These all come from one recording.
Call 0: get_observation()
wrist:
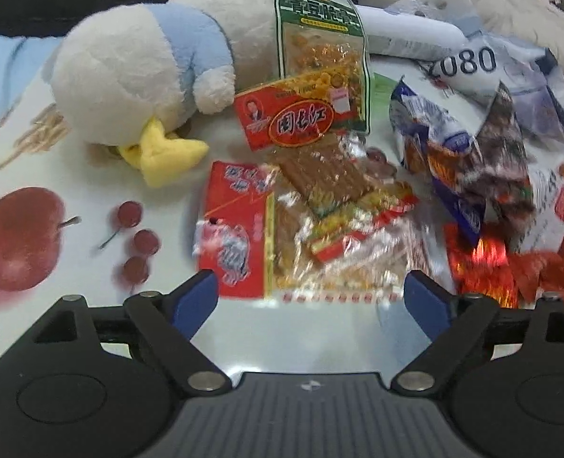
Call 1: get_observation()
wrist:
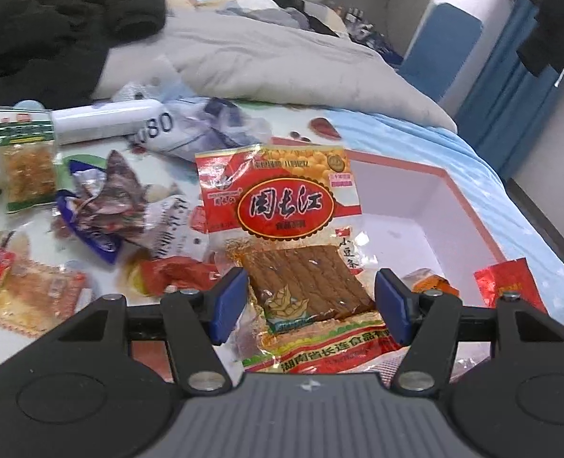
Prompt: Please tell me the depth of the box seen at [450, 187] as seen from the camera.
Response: 52.7 cm from the camera.

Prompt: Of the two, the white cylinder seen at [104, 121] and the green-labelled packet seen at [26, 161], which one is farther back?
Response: It's the white cylinder.

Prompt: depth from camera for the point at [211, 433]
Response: About 5.0 cm from the camera.

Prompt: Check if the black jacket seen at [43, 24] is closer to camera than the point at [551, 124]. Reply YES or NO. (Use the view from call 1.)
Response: YES

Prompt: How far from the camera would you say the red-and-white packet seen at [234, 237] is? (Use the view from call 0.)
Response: Somewhere near 23.6 cm.

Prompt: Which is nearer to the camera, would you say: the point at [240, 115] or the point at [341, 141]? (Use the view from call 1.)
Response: That would be the point at [240, 115].

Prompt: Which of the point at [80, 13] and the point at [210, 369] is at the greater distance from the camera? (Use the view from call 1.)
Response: I think the point at [80, 13].

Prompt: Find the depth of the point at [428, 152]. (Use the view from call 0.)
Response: It's roughly 24.2 cm from the lens.

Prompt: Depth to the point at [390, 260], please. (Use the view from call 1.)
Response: About 53.5 cm.

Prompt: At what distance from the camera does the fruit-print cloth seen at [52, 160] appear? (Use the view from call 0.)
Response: Roughly 23.8 cm from the viewpoint.

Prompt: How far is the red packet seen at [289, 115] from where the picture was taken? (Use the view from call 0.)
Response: It's roughly 25.4 cm from the lens.

